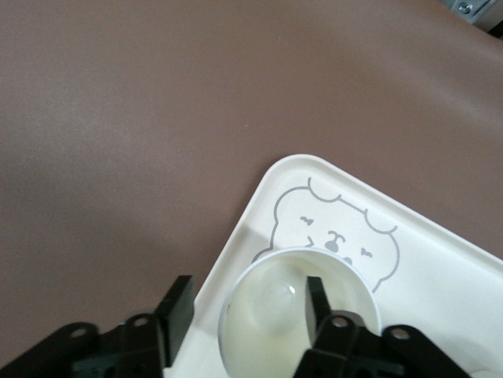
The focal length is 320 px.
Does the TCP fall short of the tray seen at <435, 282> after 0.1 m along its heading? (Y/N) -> N.
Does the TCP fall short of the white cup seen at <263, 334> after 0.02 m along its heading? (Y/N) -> Y.
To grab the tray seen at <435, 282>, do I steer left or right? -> Right!
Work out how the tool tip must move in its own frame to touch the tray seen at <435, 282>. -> 0.136 m to the right, 0.021 m down, 0.076 m forward.
